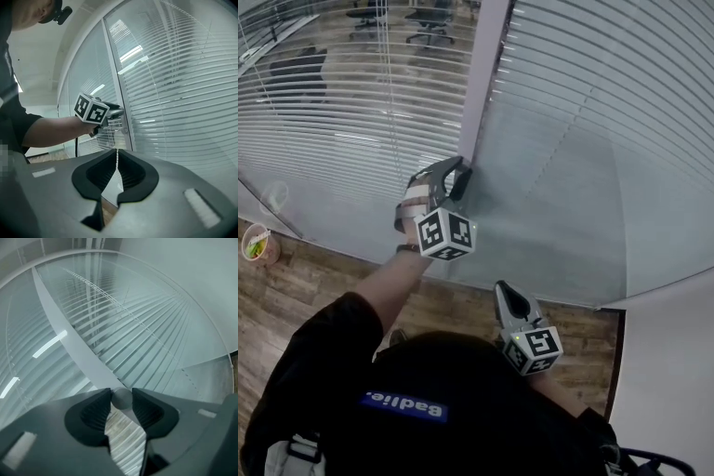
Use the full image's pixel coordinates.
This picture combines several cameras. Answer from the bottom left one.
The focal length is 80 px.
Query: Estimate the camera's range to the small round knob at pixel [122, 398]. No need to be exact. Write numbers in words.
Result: Ten centimetres.
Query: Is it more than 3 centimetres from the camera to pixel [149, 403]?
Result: Yes.
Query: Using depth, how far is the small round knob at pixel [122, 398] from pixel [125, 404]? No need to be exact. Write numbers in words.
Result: One centimetre.
